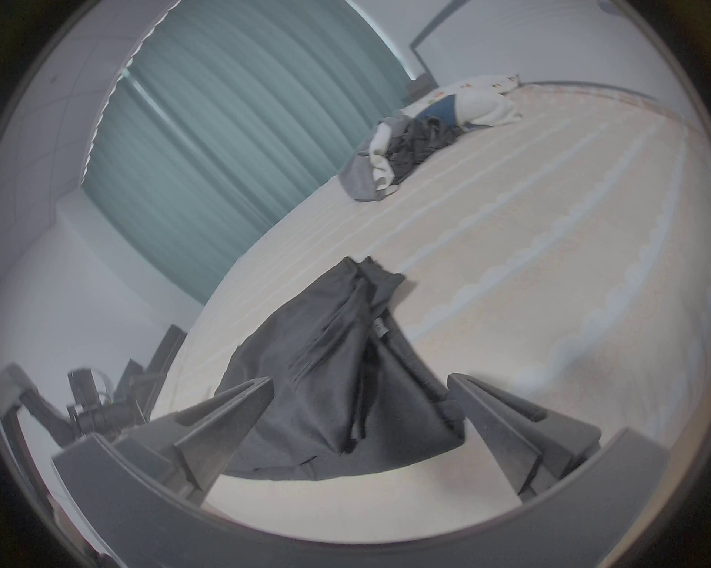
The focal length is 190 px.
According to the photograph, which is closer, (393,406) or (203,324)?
(393,406)

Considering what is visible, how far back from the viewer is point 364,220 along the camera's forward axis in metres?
0.34

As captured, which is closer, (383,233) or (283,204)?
(383,233)

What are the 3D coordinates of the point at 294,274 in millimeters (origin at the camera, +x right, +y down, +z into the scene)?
(-123, -20, 380)

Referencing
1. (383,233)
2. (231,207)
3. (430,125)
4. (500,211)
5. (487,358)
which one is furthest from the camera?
(231,207)

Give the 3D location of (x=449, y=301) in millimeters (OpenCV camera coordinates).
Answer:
(75, 14, 144)

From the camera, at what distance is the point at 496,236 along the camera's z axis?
0.493 ft

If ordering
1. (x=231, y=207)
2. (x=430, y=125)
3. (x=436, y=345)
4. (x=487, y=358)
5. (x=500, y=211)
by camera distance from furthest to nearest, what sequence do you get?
(x=231, y=207)
(x=430, y=125)
(x=500, y=211)
(x=436, y=345)
(x=487, y=358)

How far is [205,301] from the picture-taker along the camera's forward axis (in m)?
2.16

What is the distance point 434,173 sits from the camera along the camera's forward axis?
306mm

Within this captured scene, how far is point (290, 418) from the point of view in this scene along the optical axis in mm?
134

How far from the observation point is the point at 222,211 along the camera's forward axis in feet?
4.88

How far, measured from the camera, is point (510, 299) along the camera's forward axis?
11.2 centimetres

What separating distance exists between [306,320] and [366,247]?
0.443ft

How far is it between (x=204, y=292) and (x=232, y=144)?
1780mm

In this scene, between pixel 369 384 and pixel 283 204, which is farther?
pixel 283 204

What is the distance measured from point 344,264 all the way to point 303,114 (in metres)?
1.56

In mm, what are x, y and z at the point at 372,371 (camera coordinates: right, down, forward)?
(13, 65, 135)

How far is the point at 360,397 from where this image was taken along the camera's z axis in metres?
0.12

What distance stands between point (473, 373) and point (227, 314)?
650 mm

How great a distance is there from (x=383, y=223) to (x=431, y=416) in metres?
0.26

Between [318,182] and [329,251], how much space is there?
4.547 ft

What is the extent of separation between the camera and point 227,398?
0.06 meters
